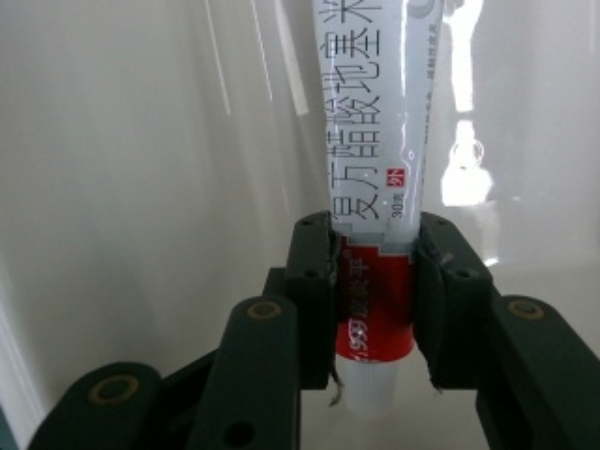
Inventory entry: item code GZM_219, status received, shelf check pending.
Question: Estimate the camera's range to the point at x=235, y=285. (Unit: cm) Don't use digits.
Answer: Nineteen centimetres.

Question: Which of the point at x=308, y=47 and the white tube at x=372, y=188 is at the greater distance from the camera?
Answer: The point at x=308, y=47.

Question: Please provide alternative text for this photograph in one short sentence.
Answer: A dark robotic gripper holds a white and red tube with Chinese lettering against a pale background.

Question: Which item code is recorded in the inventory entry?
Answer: GZM_219

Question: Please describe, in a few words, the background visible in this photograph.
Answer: Smooth, glossy whitish surfaces

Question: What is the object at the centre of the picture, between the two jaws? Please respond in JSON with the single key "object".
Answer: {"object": "tube"}

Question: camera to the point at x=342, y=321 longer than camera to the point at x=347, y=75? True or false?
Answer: True.

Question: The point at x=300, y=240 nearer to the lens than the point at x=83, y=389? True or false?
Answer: False.

